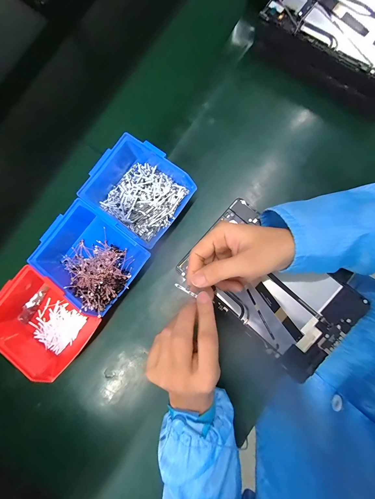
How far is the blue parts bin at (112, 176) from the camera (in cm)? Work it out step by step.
Edges: (100, 158), (177, 217)
Physical size ≈ 15.0 cm
Apparent size = √((177 - 100)² + (217 - 158)²) = 97 px
Focal length ≈ 230 px
Depth = focal length · physical size / apparent size = 230 · 15.0 / 97 = 35.6 cm
